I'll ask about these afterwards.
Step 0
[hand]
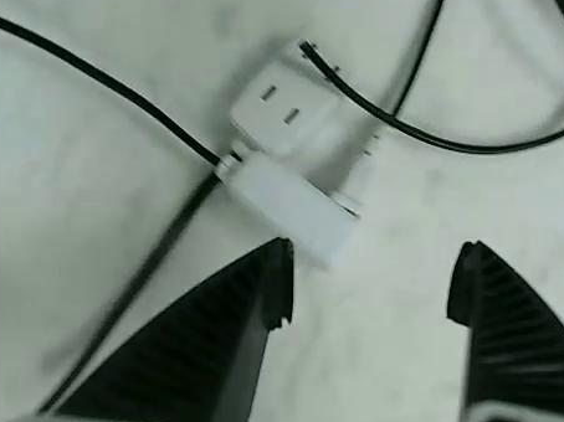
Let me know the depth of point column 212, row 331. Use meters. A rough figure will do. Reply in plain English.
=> The scene depth at point column 212, row 331 is 0.10 metres.
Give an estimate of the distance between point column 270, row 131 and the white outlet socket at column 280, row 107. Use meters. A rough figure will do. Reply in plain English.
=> The distance from point column 270, row 131 to the white outlet socket at column 280, row 107 is 0.01 metres.
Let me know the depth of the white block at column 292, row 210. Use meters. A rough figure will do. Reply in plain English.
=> Measured from the camera, the white block at column 292, row 210 is 0.24 metres away.
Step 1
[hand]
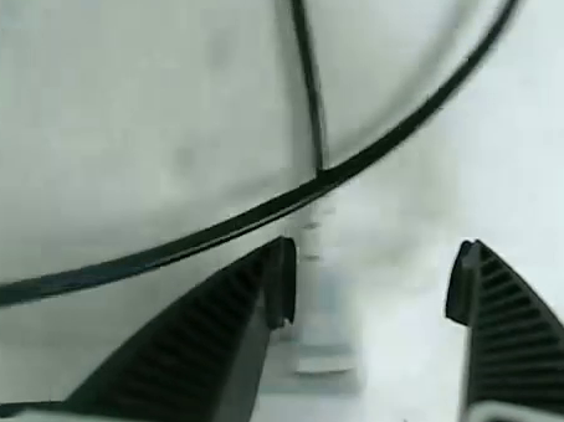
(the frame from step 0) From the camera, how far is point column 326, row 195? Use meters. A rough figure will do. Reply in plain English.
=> Point column 326, row 195 sits 0.24 metres from the camera.
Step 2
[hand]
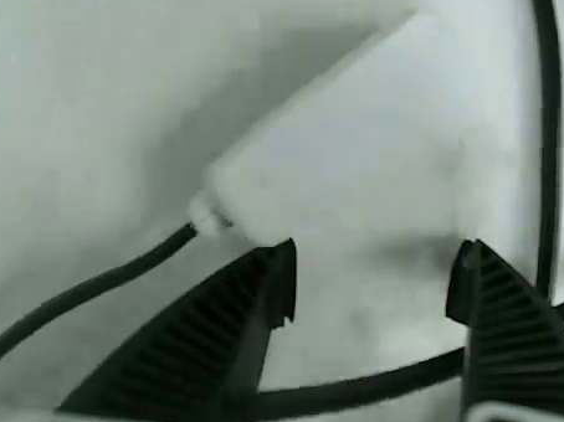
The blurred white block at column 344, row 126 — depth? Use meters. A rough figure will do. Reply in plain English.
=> Along the camera's viewing axis, the blurred white block at column 344, row 126 is 0.14 metres out.
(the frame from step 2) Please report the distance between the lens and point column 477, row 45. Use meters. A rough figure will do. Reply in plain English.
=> Point column 477, row 45 sits 0.14 metres from the camera.
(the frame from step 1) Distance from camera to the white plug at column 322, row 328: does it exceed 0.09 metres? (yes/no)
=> yes
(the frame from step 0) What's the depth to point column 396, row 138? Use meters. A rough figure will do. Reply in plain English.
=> Point column 396, row 138 sits 0.24 metres from the camera.
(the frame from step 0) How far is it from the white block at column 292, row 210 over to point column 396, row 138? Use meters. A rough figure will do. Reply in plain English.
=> The segment joining the white block at column 292, row 210 and point column 396, row 138 has a length of 0.05 metres.
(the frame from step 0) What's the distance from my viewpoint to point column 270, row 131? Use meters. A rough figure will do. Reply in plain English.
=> In camera coordinates, point column 270, row 131 has a depth of 0.24 metres.
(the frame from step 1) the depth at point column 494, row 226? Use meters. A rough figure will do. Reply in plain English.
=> From the lens, point column 494, row 226 is about 0.15 metres away.
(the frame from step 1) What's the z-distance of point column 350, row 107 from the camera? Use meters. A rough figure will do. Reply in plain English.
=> The distance between the lens and point column 350, row 107 is 0.15 metres.
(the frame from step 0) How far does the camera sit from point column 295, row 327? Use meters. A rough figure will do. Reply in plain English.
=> Point column 295, row 327 appears at a camera distance of 0.24 metres.
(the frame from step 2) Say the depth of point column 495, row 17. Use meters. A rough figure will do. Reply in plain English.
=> Point column 495, row 17 is at a depth of 0.14 metres.
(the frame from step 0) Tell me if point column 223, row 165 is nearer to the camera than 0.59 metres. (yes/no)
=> yes
